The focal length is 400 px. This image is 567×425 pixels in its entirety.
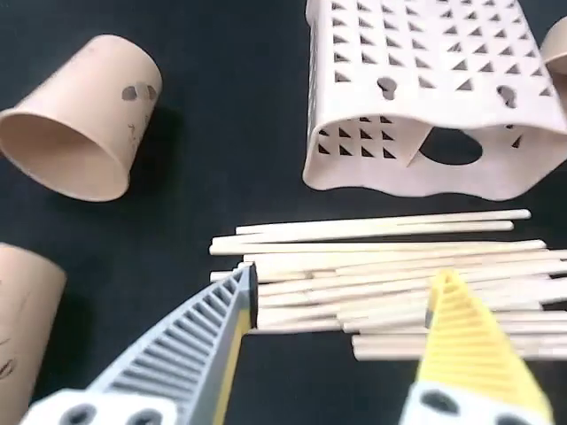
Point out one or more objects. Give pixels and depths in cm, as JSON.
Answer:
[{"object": "basket", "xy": [425, 98], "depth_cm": 20.3}]

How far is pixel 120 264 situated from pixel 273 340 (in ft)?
0.33

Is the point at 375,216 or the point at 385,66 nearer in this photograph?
the point at 385,66

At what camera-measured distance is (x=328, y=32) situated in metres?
0.23

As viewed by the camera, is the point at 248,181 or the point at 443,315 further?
the point at 248,181

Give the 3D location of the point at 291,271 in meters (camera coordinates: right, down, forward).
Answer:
(0.011, 0.038, 0.238)

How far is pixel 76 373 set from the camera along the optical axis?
0.21 metres

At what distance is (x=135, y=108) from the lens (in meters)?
0.24

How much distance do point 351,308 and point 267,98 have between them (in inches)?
6.52

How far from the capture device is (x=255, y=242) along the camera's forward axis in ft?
0.82

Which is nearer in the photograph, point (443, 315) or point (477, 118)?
point (443, 315)

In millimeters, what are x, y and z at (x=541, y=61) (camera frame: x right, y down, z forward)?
(149, -81, 224)

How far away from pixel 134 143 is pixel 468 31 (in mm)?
205

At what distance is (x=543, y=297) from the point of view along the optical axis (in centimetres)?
24.2

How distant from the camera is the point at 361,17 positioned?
23.4 centimetres

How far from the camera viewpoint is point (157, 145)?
282 millimetres

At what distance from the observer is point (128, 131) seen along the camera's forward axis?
0.23 metres

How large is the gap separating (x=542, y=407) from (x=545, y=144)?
0.22 metres
